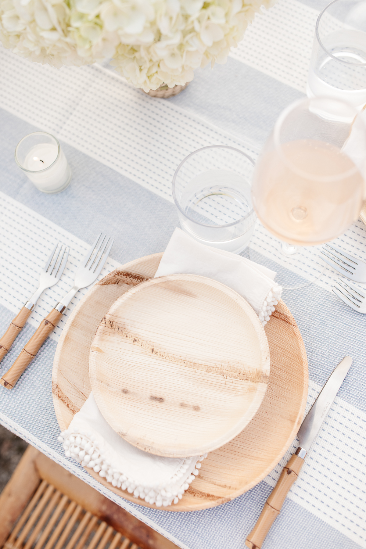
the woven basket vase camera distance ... 569 millimeters
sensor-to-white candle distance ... 559 millimeters
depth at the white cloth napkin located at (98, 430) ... 465 millimeters
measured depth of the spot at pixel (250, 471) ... 454 millimeters
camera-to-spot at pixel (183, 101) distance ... 592 millimeters
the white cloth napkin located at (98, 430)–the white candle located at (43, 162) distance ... 297 millimeters
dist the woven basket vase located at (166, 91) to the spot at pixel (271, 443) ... 393 millimeters
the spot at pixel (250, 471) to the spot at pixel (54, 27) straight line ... 405 millimeters
